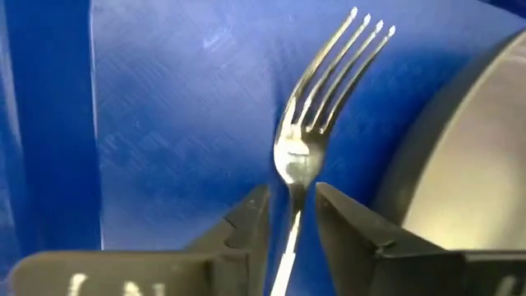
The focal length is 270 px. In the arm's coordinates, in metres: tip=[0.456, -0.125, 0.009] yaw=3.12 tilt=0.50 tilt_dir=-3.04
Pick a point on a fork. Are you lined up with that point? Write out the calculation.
Fork: at (300, 158)
Where the gripper would land: (287, 195)
Gap right in the image ≈ 0.007 m
Gap up in the image ≈ 0.015 m
Image right, in the arm's axes = (cos(yaw), sin(yaw)) = (cos(3.12), sin(3.12)) = (-1.000, 0.022)
Image up, in the arm's axes = (-sin(yaw), cos(yaw)) = (-0.022, -1.000)
Move = gap right × image right + gap up × image up = 0.007 × (-1.000, 0.022) + 0.015 × (-0.022, -1.000) = (-0.007, -0.015) m
New position = tip + move = (0.456, -0.125) + (-0.007, -0.015) = (0.449, -0.140) m
Distance to move = √((-0.007)² + (-0.015)²) = 0.017 m
Lined up (within 0.02 m)? 0.017 < 0.02, so yes
